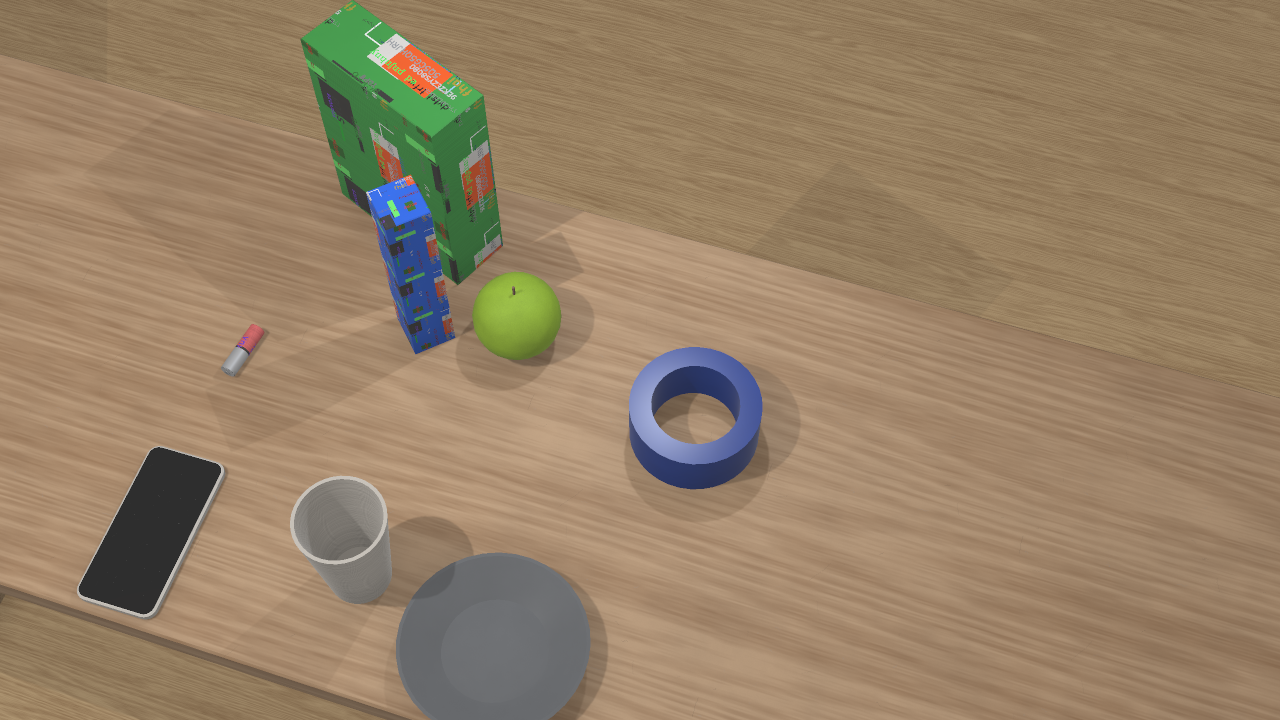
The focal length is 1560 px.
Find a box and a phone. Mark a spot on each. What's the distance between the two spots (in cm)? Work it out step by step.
Box: at (406, 130), depth ≈ 128.2 cm
Phone: at (151, 532), depth ≈ 131.0 cm
Offset in the image plane ≈ 39.9 cm
Depth offset = 131.0 - 128.2 = 2.8 cm
Straight-line distance = sqrt(offset in the image plane^2 + depth offset^2) = sqrt(39.9^2 + 2.8^2) = 40.0 cm
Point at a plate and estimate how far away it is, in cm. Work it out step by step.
Position in the image: (493, 641)
Edge pixels: (397, 636), (589, 636)
Apparent span = 589 - 397 = 192 px
Actual span ≈ 15.4 cm
Depth = focal length * actual span / apparent span = 1560 * 15.4 / 192 = 125.1 cm
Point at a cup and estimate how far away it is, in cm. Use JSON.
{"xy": [344, 533], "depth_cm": 128.6}
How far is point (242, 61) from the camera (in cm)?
276.9
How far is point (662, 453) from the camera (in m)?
1.303
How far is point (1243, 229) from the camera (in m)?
2.588
